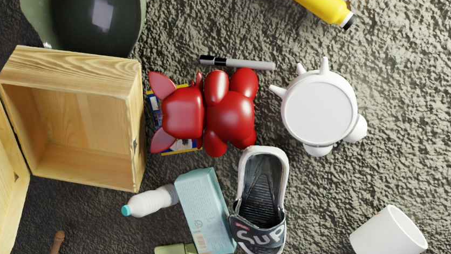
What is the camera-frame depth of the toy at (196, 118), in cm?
90.0
